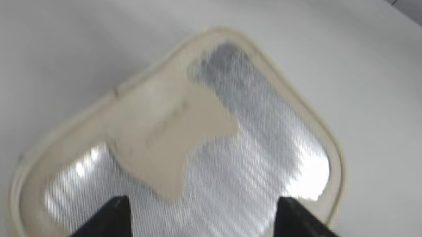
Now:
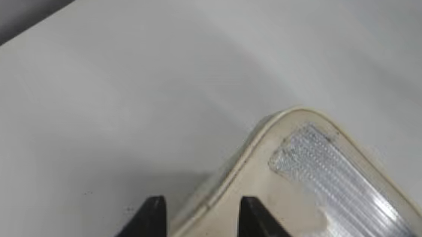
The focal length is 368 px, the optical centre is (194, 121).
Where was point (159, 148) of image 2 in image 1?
[90, 90]
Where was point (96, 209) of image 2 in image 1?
[20, 135]
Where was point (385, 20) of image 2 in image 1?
[313, 10]
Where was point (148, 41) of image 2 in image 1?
[88, 4]
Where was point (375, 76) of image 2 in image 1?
[302, 51]
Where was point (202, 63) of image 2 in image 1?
[139, 26]
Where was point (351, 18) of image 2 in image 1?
[282, 5]
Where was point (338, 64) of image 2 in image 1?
[268, 39]
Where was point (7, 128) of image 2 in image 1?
out of view
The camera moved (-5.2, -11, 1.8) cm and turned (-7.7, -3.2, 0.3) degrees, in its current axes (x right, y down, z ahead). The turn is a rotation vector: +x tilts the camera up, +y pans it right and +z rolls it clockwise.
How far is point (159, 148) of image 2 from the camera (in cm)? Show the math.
Match in image 1: (90, 90)
Lens distortion: small
Corrected for the turn = (90, 90) rotated by (7.7, 3.2, -0.3) degrees = (110, 41)
Parallax in y = 41 - 148 = -107 px
Pixels from centre = 41 - 121 = -80 px
Depth = (focal length * move down - pixels from centre * move ahead) / parallax = (368 * (-11) - (-80) * 1.8) / (-107) = (-4048 - (-144)) / (-107) = -3904 / (-107) = 36.5 cm
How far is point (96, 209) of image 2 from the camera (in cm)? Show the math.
Match in image 1: (20, 135)
Lens distortion: small
Corrected for the turn = (20, 135) rotated by (7.7, 3.2, -0.3) degrees = (44, 87)
Parallax in y = 87 - 209 = -122 px
Pixels from centre = 87 - 121 = -34 px
Depth = (focal length * move down - pixels from centre * move ahead) / parallax = (368 * (-11) - (-34) * 1.8) / (-122) = (-4048 - (-61.2)) / (-122) = -3986.8 / (-122) = 32.7 cm
